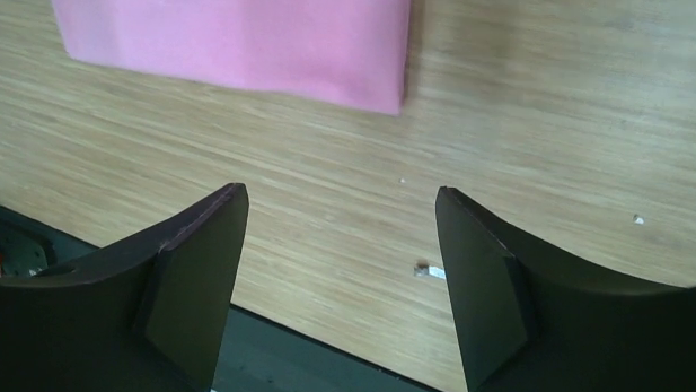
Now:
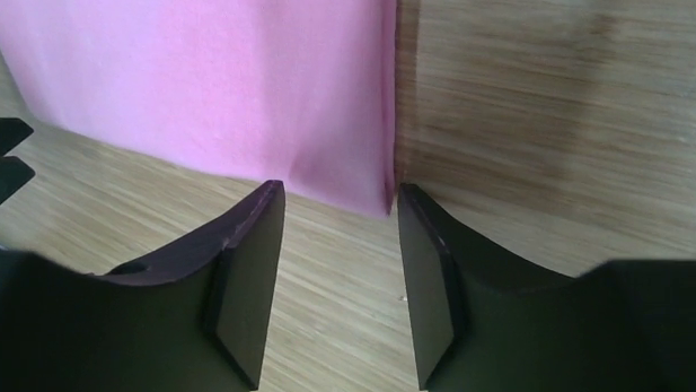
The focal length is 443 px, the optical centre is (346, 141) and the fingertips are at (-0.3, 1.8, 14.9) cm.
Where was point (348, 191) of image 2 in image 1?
[370, 96]
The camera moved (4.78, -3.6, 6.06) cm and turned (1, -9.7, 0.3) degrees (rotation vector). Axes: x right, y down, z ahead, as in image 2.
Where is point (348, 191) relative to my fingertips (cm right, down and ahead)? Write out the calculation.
Same point in image 1: (370, 96)
Lens distortion: small
Without the rotation = (370, 96) rotated by (-1, 9.7, -0.3) degrees = (446, 103)
Parallax in x = 446 - 348 = 98 px
Pixels from centre = 446 - 346 = 100 px
Depth = (focal length * move right - pixels from centre * move ahead) / parallax = (443 * 4.78 - 100 * 6.06) / 98 = (2117.54 - 606) / 98 = 1511.54 / 98 = 15.4 cm
Right of the camera = (x - centre x) * depth / focal length = (348 - 346) * 15.4 / 443 = 0.1 cm
Down from the camera = (y - centre y) * depth / focal length = (191 - 141) * 15.4 / 443 = 1.7 cm
Offset = (right, down, depth) - fingertips = (0.1, 1.7, 15.4) - (-0.3, 1.8, 14.9) = (0.4, -0.1, 0.5) cm
Would closing now pinch that exact spot? yes
